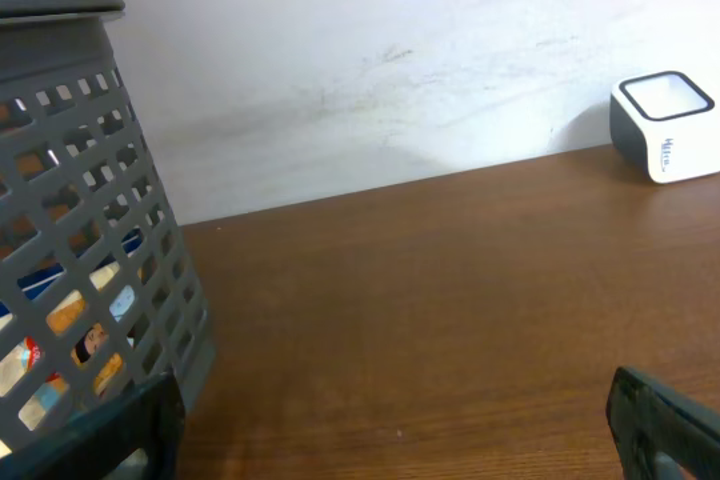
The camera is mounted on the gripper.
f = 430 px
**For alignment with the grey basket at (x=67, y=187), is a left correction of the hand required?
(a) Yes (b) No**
(a) Yes

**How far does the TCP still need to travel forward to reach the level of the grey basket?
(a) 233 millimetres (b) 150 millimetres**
(b) 150 millimetres

